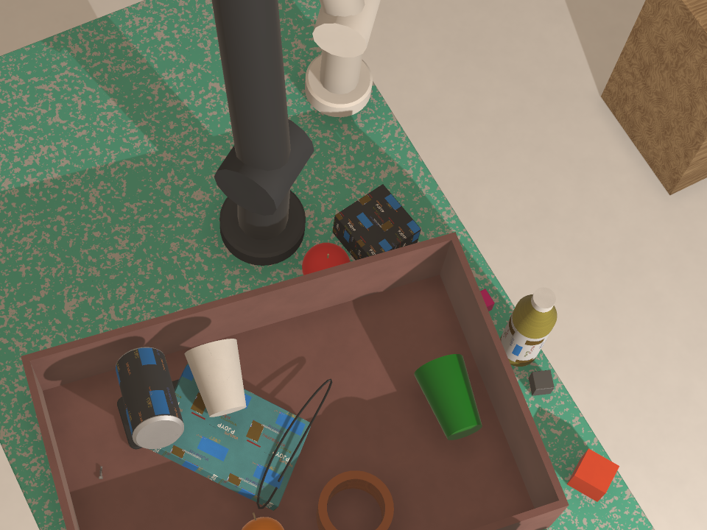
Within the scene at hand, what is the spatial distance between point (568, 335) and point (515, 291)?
0.486ft

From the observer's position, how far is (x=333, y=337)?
6.099 feet

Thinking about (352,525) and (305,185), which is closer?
(352,525)

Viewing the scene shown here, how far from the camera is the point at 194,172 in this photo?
1.954 meters

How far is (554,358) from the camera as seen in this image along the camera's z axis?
281.0 centimetres

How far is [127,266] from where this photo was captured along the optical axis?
1883mm

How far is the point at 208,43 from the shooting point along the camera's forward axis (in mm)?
2049

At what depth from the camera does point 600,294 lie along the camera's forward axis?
2.880m

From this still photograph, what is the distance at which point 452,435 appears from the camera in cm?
176.9

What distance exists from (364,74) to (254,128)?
0.439 metres

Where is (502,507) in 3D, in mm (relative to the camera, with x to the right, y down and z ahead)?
(200, 326, 1776)

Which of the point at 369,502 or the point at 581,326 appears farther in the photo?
the point at 581,326

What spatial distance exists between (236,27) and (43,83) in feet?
2.172

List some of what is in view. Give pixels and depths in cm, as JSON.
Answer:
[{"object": "block", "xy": [541, 383], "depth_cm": 182.9}]

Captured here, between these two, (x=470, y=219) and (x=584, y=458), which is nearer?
(x=584, y=458)

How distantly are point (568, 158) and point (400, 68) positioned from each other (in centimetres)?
44.3

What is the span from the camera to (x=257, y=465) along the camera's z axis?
1729 mm

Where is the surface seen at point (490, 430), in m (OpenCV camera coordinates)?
(0.189, 0.228, 1.820)
